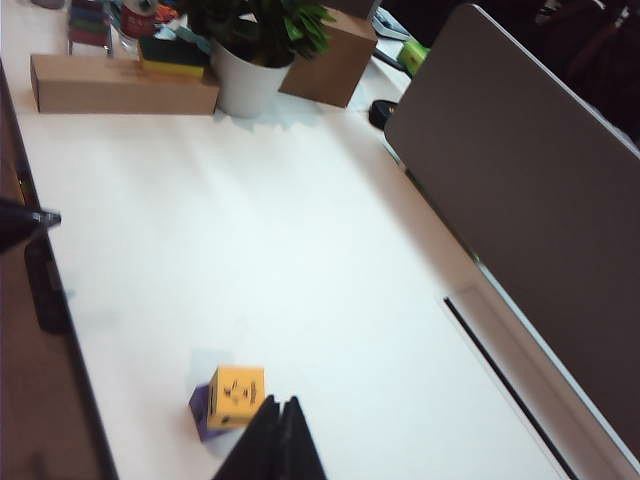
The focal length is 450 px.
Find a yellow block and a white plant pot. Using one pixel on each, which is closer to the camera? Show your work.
Yellow block: at (236, 387), depth ≈ 46.9 cm
White plant pot: at (250, 85), depth ≈ 84.7 cm
Compare the depths: 46.9 < 84.7
Closer: yellow block
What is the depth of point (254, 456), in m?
0.08
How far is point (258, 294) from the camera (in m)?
0.67
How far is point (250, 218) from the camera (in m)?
0.76
